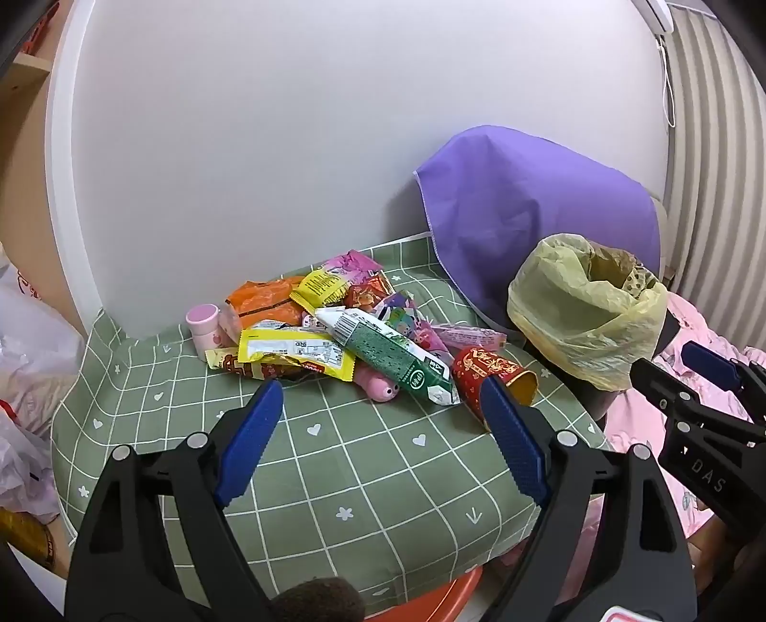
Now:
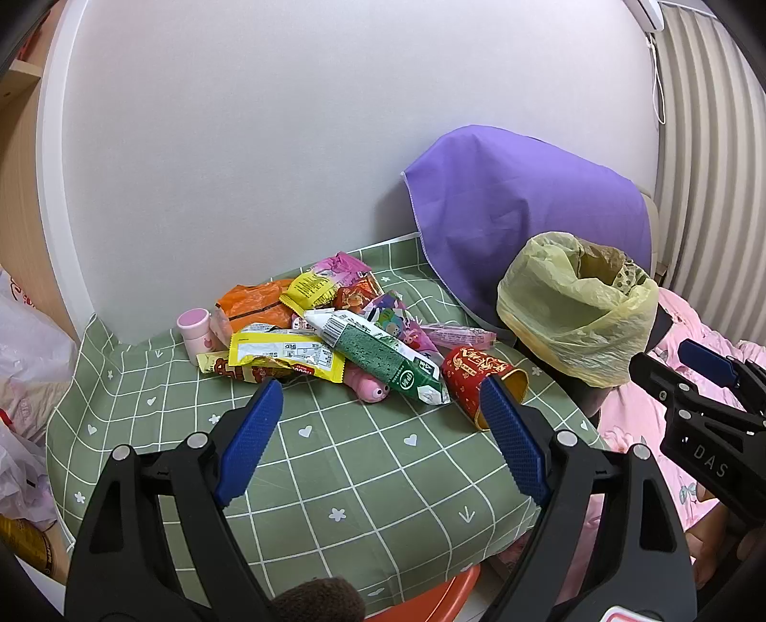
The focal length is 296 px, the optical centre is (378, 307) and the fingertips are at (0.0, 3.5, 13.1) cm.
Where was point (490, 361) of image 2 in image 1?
[500, 363]
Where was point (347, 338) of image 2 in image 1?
[358, 337]
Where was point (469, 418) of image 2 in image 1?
[478, 419]
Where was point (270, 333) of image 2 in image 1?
[280, 330]
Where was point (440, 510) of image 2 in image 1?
[447, 511]
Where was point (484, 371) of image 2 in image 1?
[494, 372]
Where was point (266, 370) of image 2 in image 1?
[276, 367]
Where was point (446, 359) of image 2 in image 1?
[456, 359]
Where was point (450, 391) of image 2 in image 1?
[460, 391]
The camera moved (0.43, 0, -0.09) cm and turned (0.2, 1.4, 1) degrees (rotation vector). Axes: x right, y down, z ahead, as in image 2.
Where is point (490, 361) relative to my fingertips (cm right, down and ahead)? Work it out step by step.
Same point in image 1: (500, 363)
Lens distortion: small
Without the rotation = (500, 363) rotated by (-0.2, -1.4, -1) degrees = (493, 361)
Parallax in x = 493 - 490 = 3 px, too small to triangulate
Depth: about 28.5 cm
Right of the camera: about 11.4 cm
Down from the camera: about 5.6 cm
Offset = (right, down, depth) - fingertips = (11.4, 5.6, 28.5) - (0.0, 3.5, 13.1) = (11.4, 2.1, 15.4) cm
Between the fingers? no
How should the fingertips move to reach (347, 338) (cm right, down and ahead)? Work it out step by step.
Same point in image 1: (358, 337)
Lens distortion: small
Without the rotation = (358, 337) rotated by (-0.2, -1.4, -1) degrees = (351, 339)
Parallax in x = 351 - 347 = 4 px, too small to triangulate
Depth: about 29.4 cm
Right of the camera = (x - centre x) * depth / focal length = (347 - 378) * 29.4 / 296 = -3.1 cm
Down from the camera = (y - centre y) * depth / focal length = (338 - 307) * 29.4 / 296 = 3.1 cm
Offset = (right, down, depth) - fingertips = (-3.1, 3.1, 29.4) - (0.0, 3.5, 13.1) = (-3.1, -0.4, 16.3) cm
Between the fingers? no
